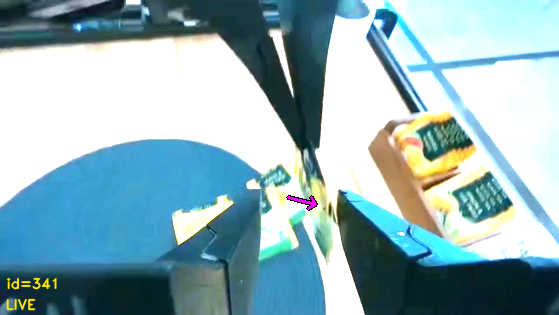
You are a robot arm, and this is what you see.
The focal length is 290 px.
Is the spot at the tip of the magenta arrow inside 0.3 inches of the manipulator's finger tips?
No.
